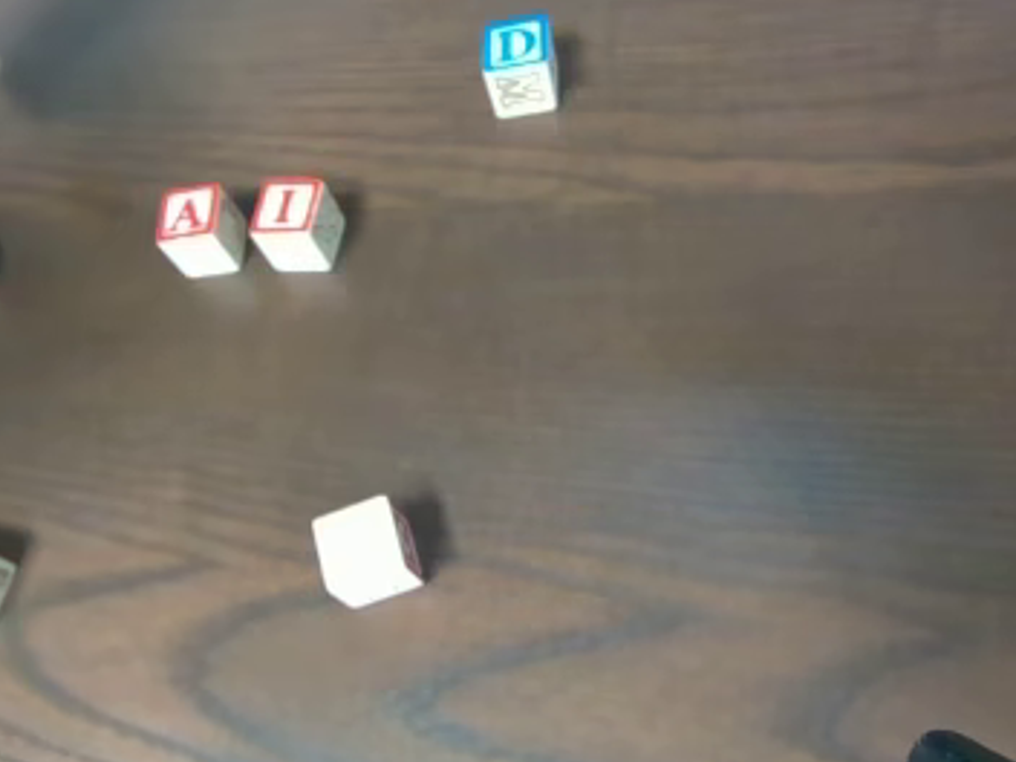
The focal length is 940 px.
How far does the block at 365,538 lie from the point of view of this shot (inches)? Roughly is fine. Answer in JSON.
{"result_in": 14}

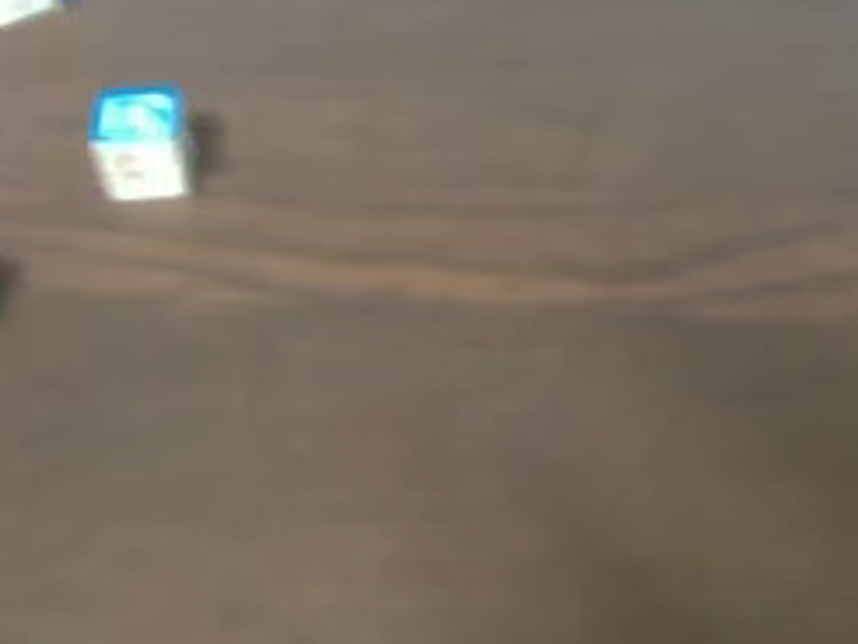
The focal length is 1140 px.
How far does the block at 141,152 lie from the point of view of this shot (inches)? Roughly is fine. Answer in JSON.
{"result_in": 17}

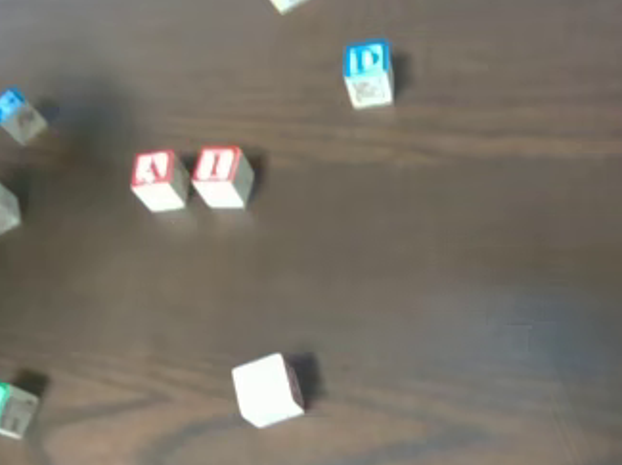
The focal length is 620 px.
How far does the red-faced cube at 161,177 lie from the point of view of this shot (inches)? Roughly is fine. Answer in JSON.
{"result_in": 17}

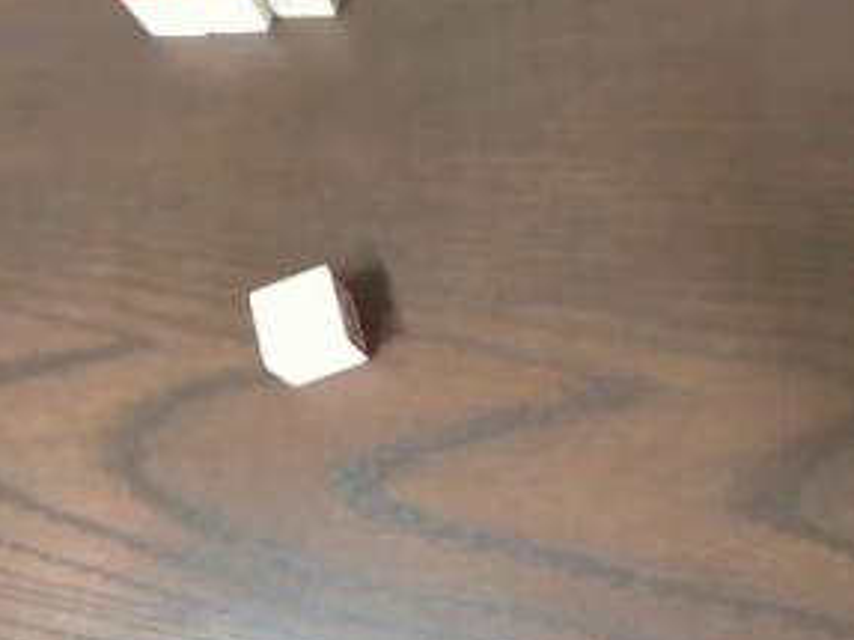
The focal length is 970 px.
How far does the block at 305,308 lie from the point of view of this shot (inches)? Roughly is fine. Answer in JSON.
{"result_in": 13}

